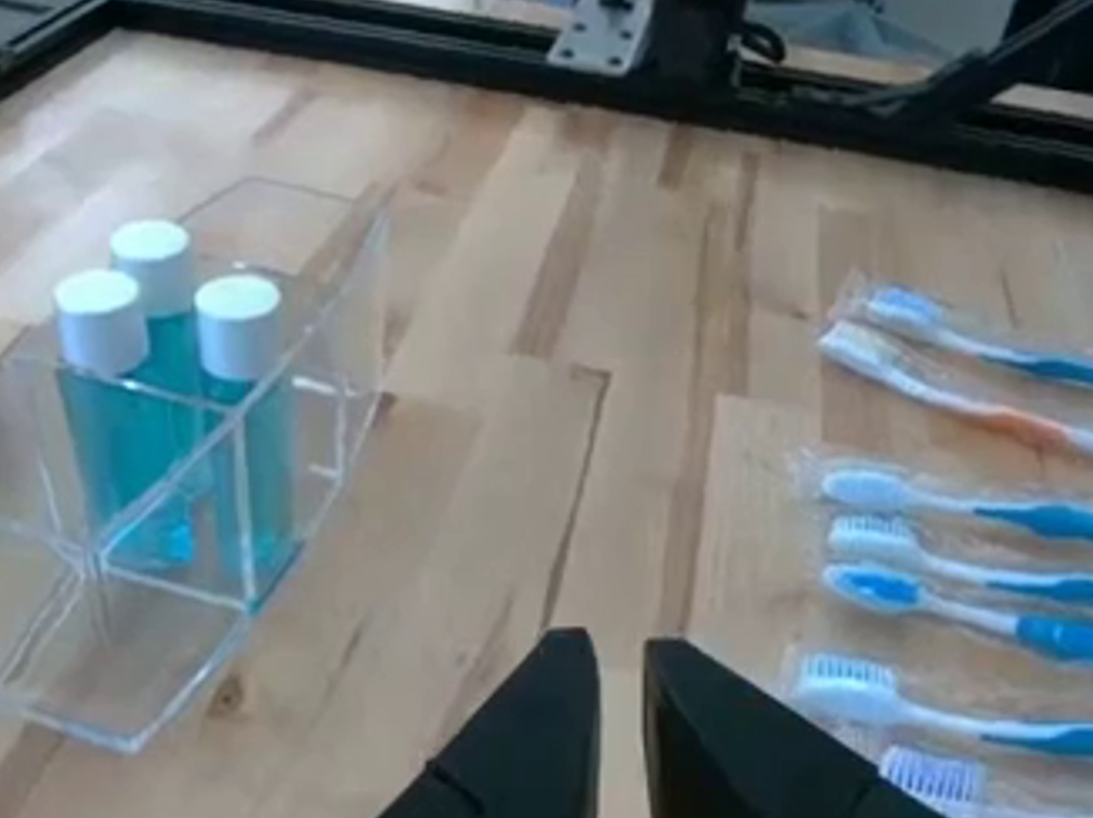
**Question:** Sweeping your eyes across from the left edge, would the white cap at x=98, y=296 be seen after or before the midpoint?
**Answer:** before

**Question:** With col = 1 - int(2 * x / width), which index would the white cap at x=98, y=296 get, column 0 or column 1?
**Answer:** column 1

